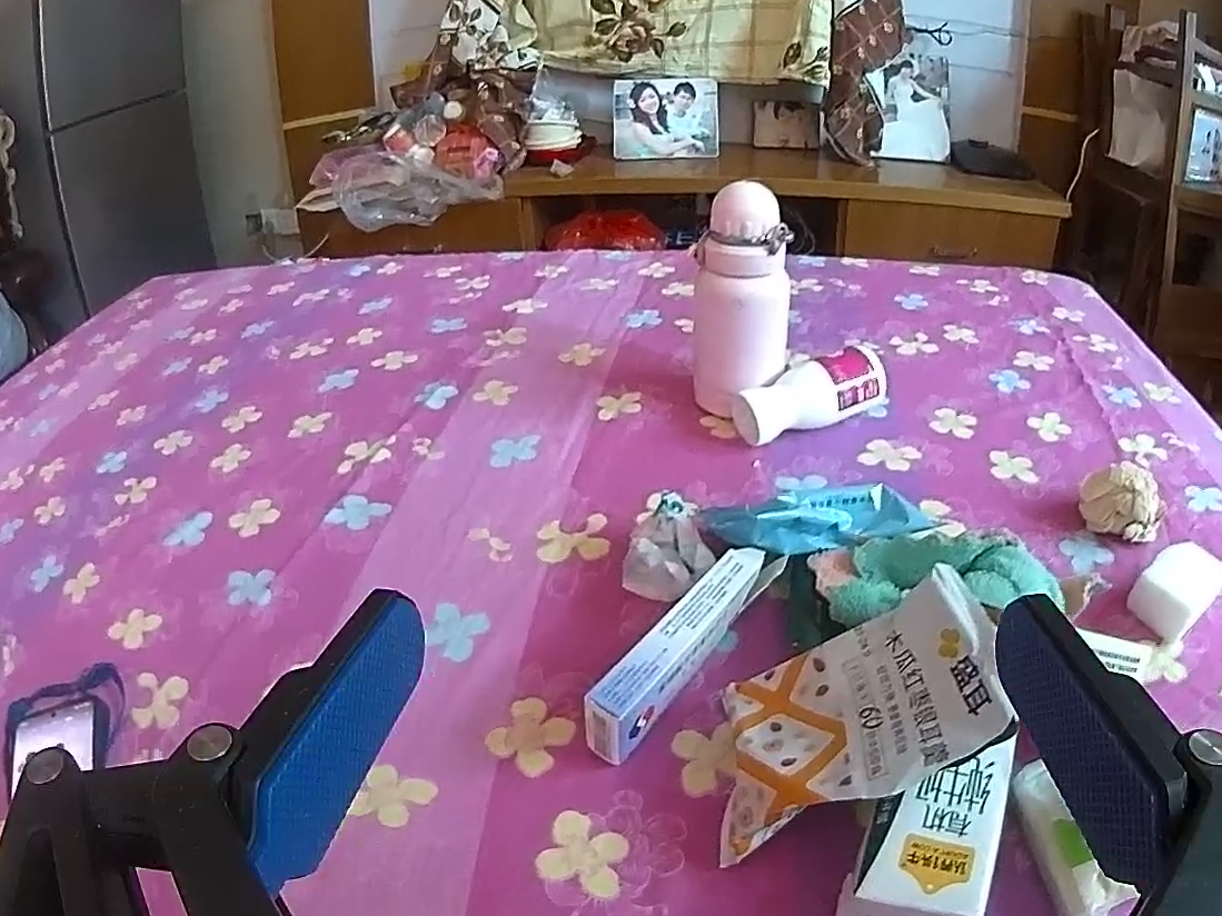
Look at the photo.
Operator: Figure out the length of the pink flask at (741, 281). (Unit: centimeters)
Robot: About 14.7 cm.
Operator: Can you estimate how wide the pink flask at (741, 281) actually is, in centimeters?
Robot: 6.6 cm or so.
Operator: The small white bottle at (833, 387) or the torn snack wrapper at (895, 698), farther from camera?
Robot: It's the small white bottle.
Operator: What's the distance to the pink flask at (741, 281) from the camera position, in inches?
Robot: I'd estimate 17.8 in.
